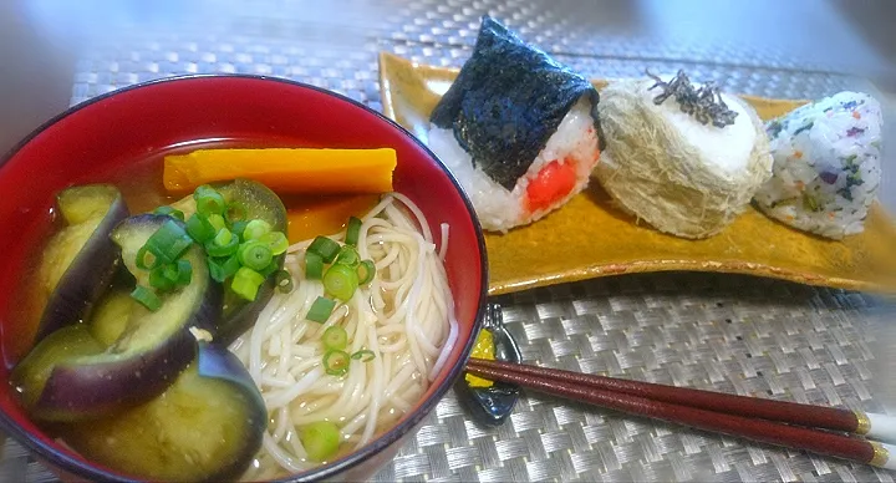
<question>the black chopstick rest how wide
(in centimeters)</question>
<answer>2.1cm</answer>
<question>The carrot stick near (286,171): how long?
A) 5.1cm B) 7.4cm C) 3.5cm D) 2.4cm</question>
<answer>B</answer>
<question>In this picture, how far from the camera is the carrot stick near (286,171)?
A) 4.7cm B) 30.5cm C) 8.8cm D) 16.4cm</question>
<answer>B</answer>
